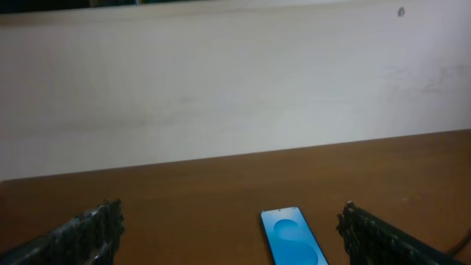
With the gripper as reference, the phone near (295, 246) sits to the right.
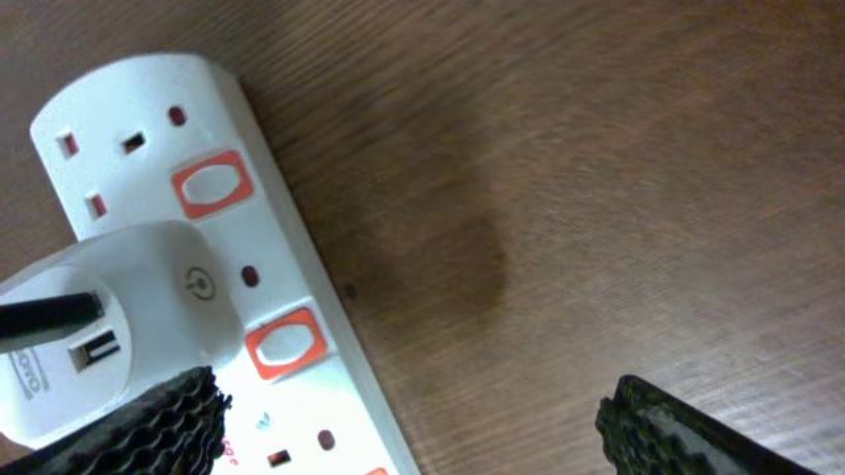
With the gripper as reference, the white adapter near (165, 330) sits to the left.
